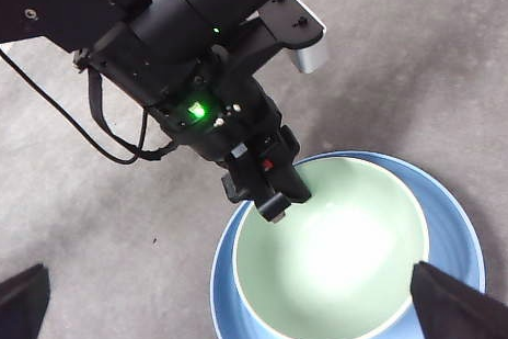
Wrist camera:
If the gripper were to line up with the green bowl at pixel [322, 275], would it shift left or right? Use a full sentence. Relative to the end effector, the green bowl at pixel [322, 275] falls on the right.
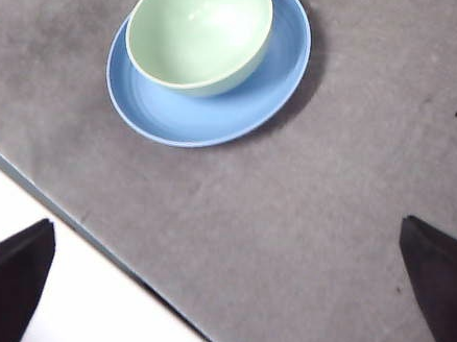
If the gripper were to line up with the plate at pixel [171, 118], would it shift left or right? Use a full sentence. Relative to the end effector, the plate at pixel [171, 118] falls on the left.
